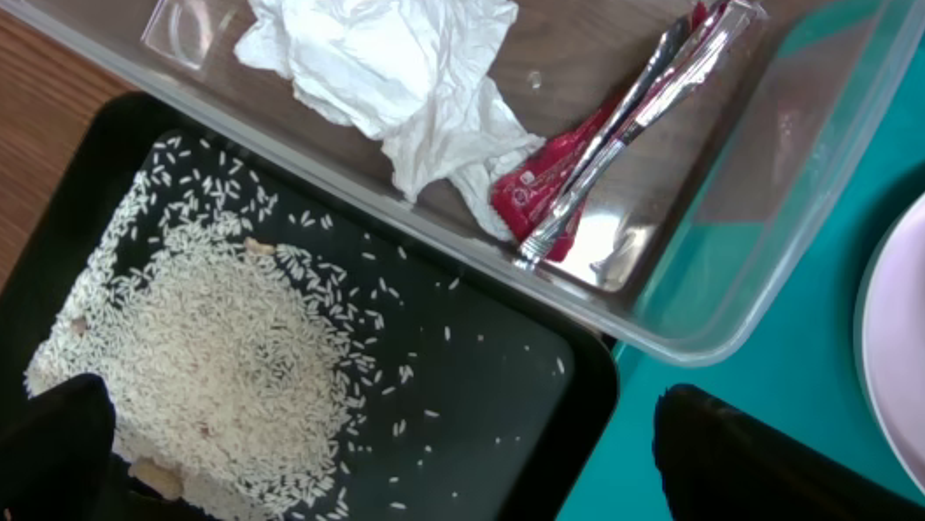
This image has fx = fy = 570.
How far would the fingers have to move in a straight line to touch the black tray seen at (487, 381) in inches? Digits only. 7.8
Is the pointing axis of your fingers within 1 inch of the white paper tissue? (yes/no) no
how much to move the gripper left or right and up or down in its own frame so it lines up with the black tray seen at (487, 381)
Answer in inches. right: 2.0, down: 5.0
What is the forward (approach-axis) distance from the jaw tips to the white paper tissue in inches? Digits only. 8.2
